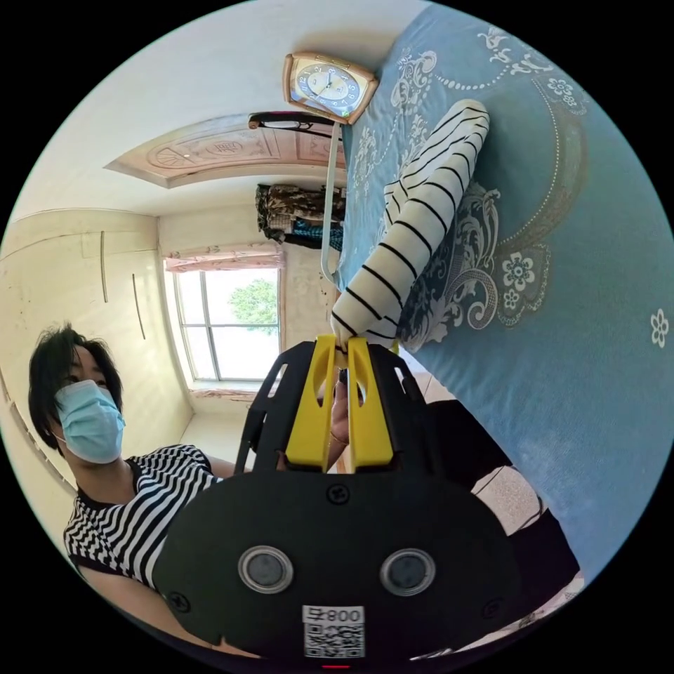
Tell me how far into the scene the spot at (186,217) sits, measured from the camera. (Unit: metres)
2.2

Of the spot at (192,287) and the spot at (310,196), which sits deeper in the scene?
spot at (192,287)

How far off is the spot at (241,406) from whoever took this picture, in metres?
3.7

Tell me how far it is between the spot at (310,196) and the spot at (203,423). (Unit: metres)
4.6

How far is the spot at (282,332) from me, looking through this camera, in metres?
3.4

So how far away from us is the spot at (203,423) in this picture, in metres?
3.5

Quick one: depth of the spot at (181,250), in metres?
2.4

